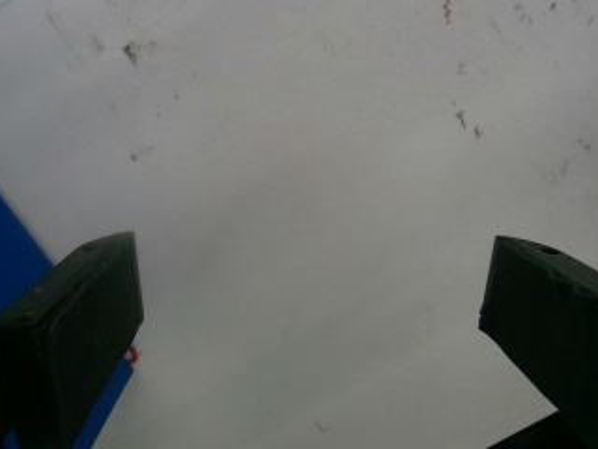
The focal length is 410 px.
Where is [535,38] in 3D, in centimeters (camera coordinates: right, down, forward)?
(10.1, -8.0, 18.2)

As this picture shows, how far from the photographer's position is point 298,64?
17.2 centimetres

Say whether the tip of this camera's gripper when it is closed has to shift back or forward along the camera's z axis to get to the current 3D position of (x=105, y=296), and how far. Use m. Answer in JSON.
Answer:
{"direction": "back", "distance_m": 0.035}

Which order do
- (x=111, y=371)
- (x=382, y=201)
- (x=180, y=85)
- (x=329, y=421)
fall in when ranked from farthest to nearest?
(x=329, y=421) > (x=382, y=201) > (x=180, y=85) > (x=111, y=371)

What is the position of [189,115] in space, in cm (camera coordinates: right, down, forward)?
(-4.7, -4.7, 17.0)

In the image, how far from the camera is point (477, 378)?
0.701 feet

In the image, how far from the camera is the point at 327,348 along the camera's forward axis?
20.1 cm

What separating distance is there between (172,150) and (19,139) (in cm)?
6.5

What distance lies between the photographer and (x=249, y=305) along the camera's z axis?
19.1 cm

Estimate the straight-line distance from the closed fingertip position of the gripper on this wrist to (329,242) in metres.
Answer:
0.077

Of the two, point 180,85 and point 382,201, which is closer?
point 180,85

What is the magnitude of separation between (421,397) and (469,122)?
0.450 ft

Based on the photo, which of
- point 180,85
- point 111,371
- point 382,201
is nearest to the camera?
point 111,371

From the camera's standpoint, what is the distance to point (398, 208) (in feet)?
0.624

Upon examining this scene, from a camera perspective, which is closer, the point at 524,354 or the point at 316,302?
the point at 524,354

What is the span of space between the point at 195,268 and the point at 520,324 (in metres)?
0.135

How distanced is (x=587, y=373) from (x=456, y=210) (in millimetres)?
128

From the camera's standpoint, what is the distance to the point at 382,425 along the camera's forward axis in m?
0.213

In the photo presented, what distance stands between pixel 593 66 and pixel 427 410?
18.0 centimetres

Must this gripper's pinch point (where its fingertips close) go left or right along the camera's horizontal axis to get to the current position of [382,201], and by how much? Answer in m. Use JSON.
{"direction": "right", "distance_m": 0.036}

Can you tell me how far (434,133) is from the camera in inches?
7.28

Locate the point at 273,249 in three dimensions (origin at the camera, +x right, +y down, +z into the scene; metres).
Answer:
(-0.012, 0.012, 0.187)

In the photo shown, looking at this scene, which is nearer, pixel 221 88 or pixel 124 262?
pixel 124 262

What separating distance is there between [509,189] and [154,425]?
0.207 m

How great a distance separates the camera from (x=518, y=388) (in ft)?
0.714

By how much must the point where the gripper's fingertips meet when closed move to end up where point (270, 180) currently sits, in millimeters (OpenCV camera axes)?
(-14, -27, 66)

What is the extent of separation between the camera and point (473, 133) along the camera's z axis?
7.37 inches
